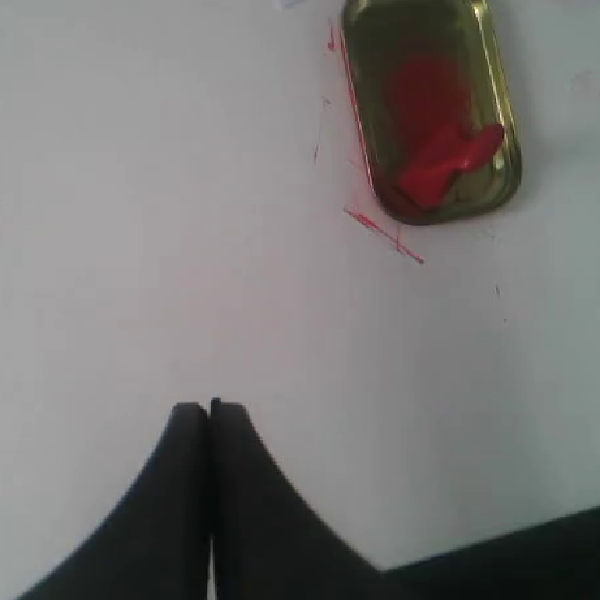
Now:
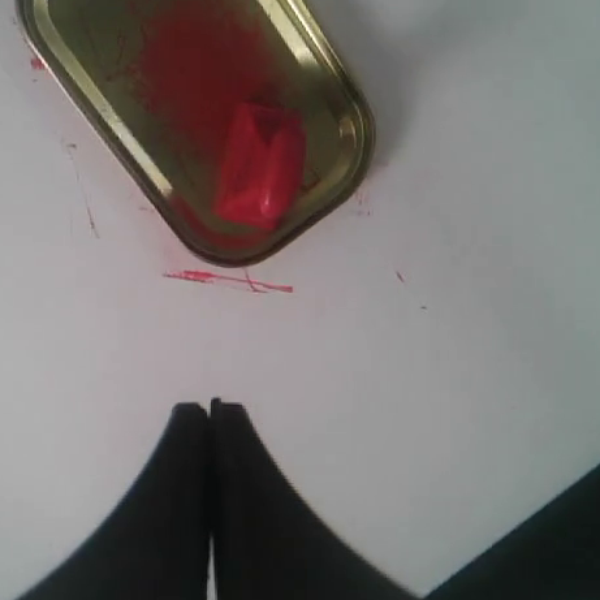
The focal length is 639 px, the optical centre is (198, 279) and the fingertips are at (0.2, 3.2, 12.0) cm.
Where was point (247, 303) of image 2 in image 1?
[387, 258]
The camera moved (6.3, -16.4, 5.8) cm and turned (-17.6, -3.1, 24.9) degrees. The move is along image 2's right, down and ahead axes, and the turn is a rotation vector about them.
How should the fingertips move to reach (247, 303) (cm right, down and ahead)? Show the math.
In image 1: (387, 258)
Lens distortion: small
Without the rotation = (387, 258) rotated by (17.6, 3.1, -24.9) degrees = (367, -39)
Parallax in y = -39 − 303 = -342 px
Pixels from centre = -39 − 279 = -318 px
Depth = (focal length × move down − pixels from centre × move ahead) ÷ parallax = (639 × (-16.4) − (-318) × 5.8) ÷ (-342) = (-10479.6 − (-1844.4)) ÷ (-342) = -8635.2 ÷ (-342) = 25.2 cm
Right of the camera = (x − centre x) × depth ÷ focal length = (247 − 198) × 25.2 ÷ 639 = 1.9 cm
Down from the camera = (y − centre y) × depth ÷ focal length = (303 − 279) × 25.2 ÷ 639 = 0.9 cm
Offset = (right, down, depth) − fingertips = (1.9, 0.9, 25.2) − (0.2, 3.2, 12.0) = (1.7, -2.3, 13.2) cm
Between the fingers? no
